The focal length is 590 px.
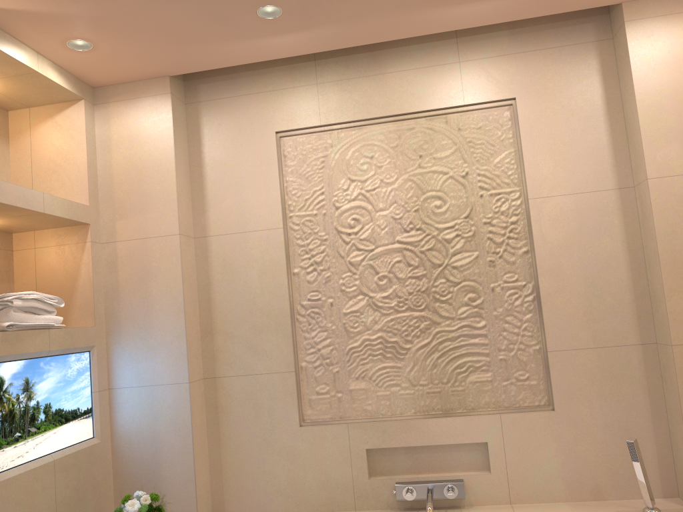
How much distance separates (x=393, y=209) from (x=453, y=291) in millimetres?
441

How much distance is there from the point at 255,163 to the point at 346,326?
2.79ft

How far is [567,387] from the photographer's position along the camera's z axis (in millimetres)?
2407

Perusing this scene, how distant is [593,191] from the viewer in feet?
8.06

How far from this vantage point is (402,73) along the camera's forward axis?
2631 mm

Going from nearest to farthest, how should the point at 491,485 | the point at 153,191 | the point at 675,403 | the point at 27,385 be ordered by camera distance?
1. the point at 27,385
2. the point at 675,403
3. the point at 491,485
4. the point at 153,191

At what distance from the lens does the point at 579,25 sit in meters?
2.53

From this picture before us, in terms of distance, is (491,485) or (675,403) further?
(491,485)

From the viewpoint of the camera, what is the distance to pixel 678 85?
2296mm

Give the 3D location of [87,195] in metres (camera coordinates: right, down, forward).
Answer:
(-1.11, -0.27, 2.58)

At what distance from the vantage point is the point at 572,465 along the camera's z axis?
2.38 m

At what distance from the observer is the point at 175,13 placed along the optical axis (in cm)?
213

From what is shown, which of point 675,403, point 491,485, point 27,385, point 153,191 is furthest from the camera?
point 153,191

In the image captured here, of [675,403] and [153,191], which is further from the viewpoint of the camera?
[153,191]

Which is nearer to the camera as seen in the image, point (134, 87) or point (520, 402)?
point (520, 402)

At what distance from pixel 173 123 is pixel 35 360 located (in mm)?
1141

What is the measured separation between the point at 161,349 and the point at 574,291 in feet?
5.76

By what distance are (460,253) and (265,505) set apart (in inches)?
54.3

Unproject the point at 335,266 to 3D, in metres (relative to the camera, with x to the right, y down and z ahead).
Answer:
(-0.03, 0.05, 2.63)

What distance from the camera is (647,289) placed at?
2.39 meters

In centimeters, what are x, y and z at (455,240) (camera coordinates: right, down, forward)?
(49, -7, 256)

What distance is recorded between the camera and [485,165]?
2.57 metres

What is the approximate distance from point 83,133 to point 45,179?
0.87 ft
